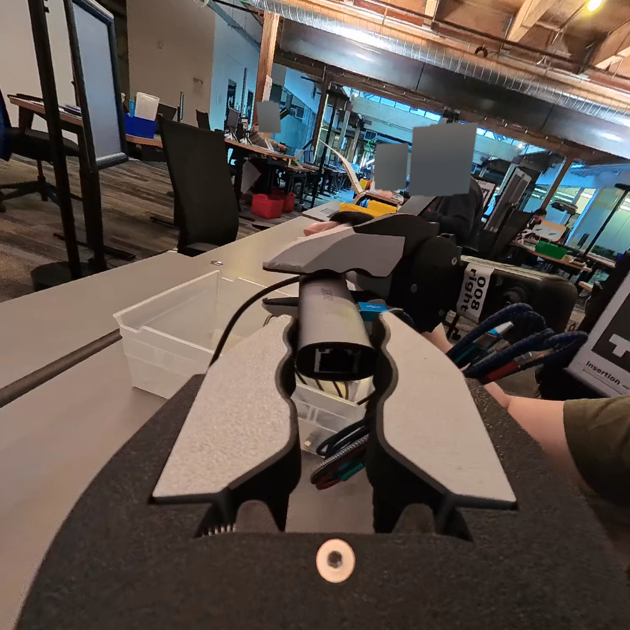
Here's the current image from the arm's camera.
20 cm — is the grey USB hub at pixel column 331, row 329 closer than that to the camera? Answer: Yep
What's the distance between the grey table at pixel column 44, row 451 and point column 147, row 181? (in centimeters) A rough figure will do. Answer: 548 cm
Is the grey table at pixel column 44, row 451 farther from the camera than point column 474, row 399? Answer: Yep
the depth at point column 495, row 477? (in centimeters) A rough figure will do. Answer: 6 cm
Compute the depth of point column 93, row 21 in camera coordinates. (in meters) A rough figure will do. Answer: 0.77 m
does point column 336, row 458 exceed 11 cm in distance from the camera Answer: Yep
